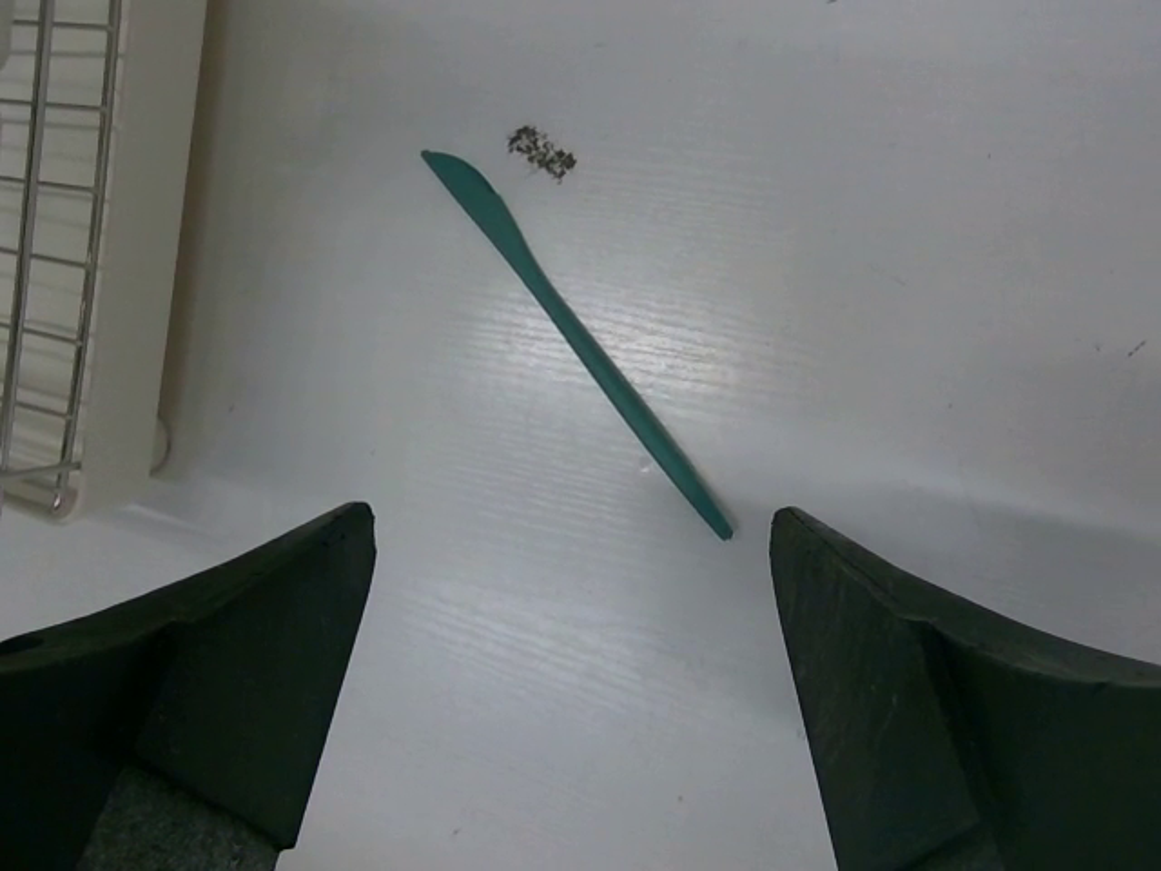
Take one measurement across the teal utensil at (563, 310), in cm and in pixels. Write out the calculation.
Real size ≈ 17.9 cm
Opposite edges: (444, 155), (731, 529)
Size in pixels = √((731 − 444)² + (529 − 155)²) = 471 px
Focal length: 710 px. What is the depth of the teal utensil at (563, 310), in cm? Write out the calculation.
Depth = focal length × real size ÷ size in pixels = 710 × 17.9 ÷ 471 = 27.0 cm
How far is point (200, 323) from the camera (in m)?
0.323
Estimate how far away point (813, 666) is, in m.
0.118
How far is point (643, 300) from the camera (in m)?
0.255
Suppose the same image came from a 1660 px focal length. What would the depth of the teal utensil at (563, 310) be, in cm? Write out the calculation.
Depth = focal length × real size ÷ size in pixels = 1660 × 17.9 ÷ 471 = 63.1 cm
